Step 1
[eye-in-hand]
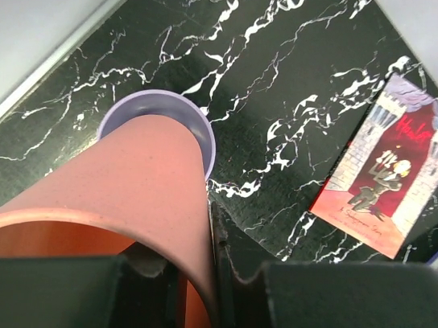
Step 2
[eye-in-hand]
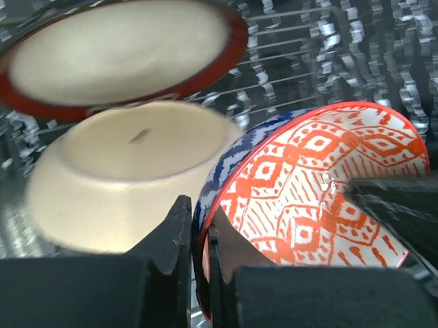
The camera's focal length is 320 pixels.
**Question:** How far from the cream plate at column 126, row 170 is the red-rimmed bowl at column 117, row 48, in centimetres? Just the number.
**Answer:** 8.6

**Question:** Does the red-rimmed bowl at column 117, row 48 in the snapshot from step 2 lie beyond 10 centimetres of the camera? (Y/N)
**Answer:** Y

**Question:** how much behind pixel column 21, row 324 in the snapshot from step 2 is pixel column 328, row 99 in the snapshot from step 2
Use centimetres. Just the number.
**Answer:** 42.2

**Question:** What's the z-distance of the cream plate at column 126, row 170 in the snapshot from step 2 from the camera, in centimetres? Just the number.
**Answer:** 21.2

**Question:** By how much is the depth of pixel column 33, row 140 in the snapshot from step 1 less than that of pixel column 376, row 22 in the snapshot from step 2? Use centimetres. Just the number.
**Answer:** 15.7

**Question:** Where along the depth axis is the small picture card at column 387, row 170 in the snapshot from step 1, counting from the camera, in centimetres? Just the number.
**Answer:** 39.6

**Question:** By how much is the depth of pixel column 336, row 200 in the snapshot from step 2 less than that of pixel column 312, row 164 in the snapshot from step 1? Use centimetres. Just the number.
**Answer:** 21.0

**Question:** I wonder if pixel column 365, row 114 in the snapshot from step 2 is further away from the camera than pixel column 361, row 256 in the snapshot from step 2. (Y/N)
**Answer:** N

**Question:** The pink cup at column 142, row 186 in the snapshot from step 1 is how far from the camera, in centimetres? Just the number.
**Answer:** 9.5

